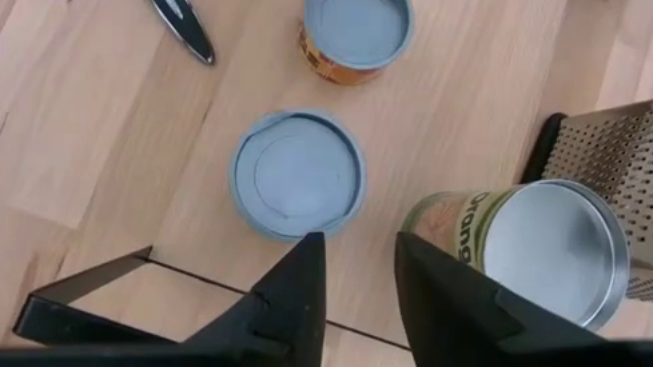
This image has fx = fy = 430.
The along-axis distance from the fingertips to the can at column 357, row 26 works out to one hundred sixty-eight millimetres.
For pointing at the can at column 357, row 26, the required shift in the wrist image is up.
